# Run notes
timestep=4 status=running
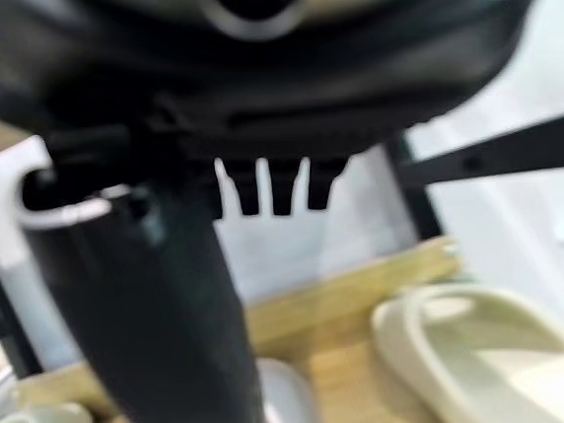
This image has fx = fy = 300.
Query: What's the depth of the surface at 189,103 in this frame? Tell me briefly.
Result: 5.0 centimetres, roughly.
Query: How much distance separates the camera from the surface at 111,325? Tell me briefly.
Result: Around 5.7 centimetres.
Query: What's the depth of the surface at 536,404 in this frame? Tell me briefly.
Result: Looks like 14.1 centimetres.
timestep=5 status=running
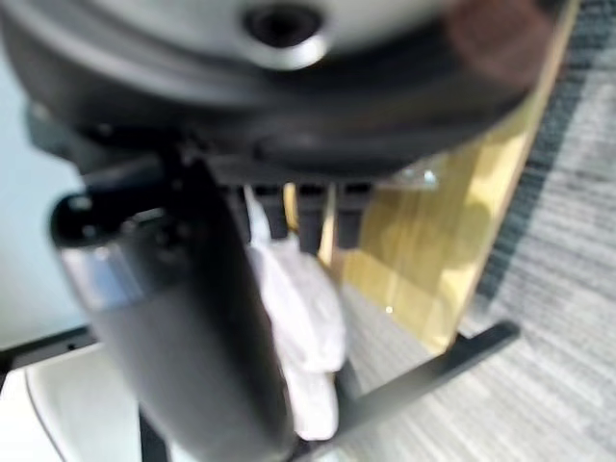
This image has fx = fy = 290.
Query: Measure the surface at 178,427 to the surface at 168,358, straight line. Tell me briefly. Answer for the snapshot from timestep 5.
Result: About 2.3 centimetres apart.
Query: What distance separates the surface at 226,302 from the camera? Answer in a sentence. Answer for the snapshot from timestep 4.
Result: I'd say 7.2 centimetres.
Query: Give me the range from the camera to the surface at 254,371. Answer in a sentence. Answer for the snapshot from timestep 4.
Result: The camera is 8.2 centimetres from the surface at 254,371.
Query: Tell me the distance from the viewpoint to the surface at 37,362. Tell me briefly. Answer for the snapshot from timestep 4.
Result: 38.2 centimetres, roughly.
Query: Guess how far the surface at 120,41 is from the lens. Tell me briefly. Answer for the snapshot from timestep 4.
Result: 4.1 centimetres.
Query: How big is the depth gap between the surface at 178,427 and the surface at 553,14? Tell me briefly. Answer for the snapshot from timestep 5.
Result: 2.5 centimetres, approximately.
